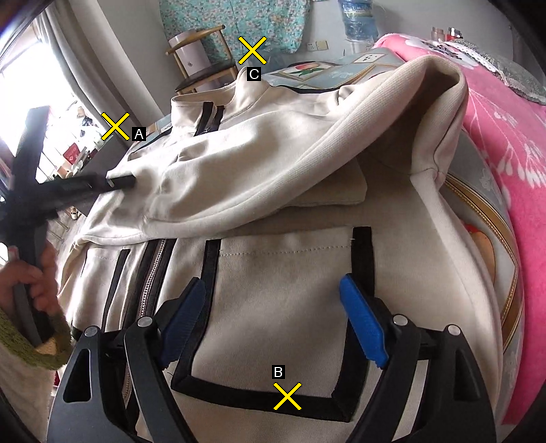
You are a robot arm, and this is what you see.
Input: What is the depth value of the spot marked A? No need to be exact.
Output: It's roughly 1.10 metres from the lens.
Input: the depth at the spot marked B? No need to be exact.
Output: It's about 0.09 metres away.
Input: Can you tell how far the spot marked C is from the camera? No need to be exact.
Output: Looks like 1.29 metres.
